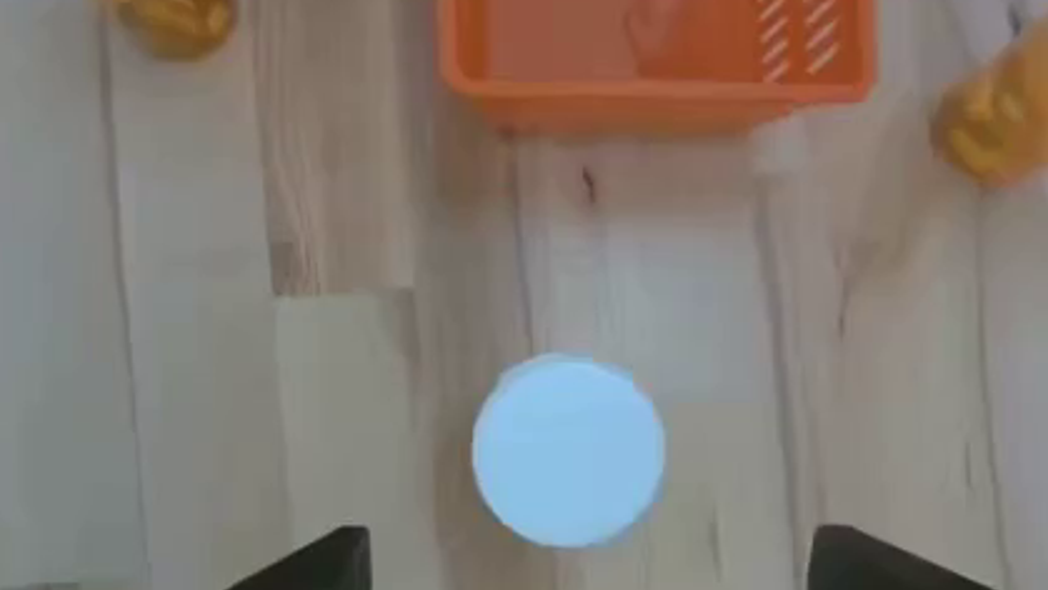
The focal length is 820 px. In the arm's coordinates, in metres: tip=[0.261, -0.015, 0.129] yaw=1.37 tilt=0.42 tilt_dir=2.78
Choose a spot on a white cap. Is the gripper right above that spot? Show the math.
White cap: pixel (571, 426)
Spot straight below the gripper: (534, 516)
Gap right in the image ≈ 0.009 m
Gap up in the image ≈ 0.020 m
Image right, in the arm's axes = (cos(yaw), sin(yaw)) = (cos(1.37), sin(1.37)) = (0.199, 0.980)
Image up, in the arm's axes = (-sin(yaw), cos(yaw)) = (-0.980, 0.199)
Move = gap right * image right + gap up * image up = 0.009 * (0.199, 0.980) + 0.020 * (-0.980, 0.199) = (-0.018, 0.013) m
Target = tip + move = (0.261, -0.015) + (-0.018, 0.013) = (0.243, -0.002) m
Distance to move = sqrt((-0.018)^2 + 0.013^2) = 0.022 m
Lined up (within 0.02 m)? 0.022 >= 0.02, so no
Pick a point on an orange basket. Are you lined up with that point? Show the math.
Orange basket: pixel (589, 46)
Spot straight below the gripper: (534, 516)
Gap right in the image ≈ 0.025 m
Gap up in the image ≈ 0.145 m
Image right, in the arm's axes = (cos(yaw), sin(yaw)) = (cos(1.37), sin(1.37)) = (0.199, 0.980)
Image up, in the arm's axes = (-sin(yaw), cos(yaw)) = (-0.980, 0.199)
Move = gap right * image right + gap up * image up = 0.025 * (0.199, 0.980) + 0.145 * (-0.980, 0.199) = (-0.137, 0.053) m
Target = tip + move = (0.261, -0.015) + (-0.137, 0.053) = (0.124, 0.038) m
Distance to move = sqrt((-0.137)^2 + 0.053^2) = 0.147 m
Lined up (within 0.02 m)? 0.147 >= 0.02, so no
